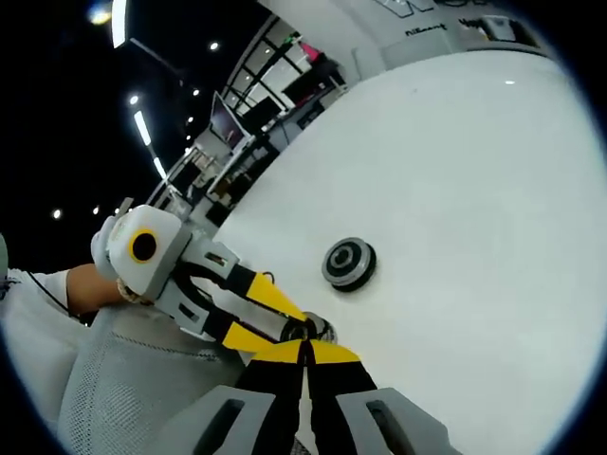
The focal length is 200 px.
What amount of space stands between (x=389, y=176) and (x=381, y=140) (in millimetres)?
104

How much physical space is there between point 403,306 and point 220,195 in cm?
382.7

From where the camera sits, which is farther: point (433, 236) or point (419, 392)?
point (433, 236)

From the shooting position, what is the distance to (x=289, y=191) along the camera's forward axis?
1.192ft

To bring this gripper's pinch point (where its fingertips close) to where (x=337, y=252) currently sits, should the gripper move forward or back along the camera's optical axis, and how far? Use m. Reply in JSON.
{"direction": "forward", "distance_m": 0.030}

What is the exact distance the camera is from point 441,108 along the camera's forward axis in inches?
8.30

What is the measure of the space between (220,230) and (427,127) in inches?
21.87

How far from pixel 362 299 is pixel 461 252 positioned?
8.0 cm

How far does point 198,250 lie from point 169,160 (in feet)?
18.43

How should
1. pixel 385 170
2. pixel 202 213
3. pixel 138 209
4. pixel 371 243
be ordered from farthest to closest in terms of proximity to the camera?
pixel 202 213 → pixel 385 170 → pixel 371 243 → pixel 138 209

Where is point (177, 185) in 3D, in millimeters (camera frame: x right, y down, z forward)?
(-2329, -1023, 3012)

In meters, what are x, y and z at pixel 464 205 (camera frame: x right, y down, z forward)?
(0.125, -0.029, 0.121)

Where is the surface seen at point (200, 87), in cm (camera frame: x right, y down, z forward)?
(-210.6, -308.0, 270.4)

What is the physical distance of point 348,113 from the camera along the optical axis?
1.579 ft

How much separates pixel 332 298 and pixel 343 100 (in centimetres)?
83.4

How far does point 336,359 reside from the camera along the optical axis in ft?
0.26

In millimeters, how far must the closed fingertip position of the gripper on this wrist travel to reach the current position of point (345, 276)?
47

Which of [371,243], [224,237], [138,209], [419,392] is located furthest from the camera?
[224,237]

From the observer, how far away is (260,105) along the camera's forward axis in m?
2.24

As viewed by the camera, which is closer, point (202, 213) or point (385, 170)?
point (385, 170)

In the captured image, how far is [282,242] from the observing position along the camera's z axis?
10.52 inches

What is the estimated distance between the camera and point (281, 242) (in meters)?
0.27

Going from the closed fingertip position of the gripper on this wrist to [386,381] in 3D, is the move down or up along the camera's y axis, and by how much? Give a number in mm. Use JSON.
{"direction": "down", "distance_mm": 21}

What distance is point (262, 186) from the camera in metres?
0.53

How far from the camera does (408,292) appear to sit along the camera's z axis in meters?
0.12

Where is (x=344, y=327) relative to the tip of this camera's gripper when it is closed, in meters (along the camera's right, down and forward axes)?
(0.024, 0.001, 0.009)

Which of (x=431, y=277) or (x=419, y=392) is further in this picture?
(x=431, y=277)
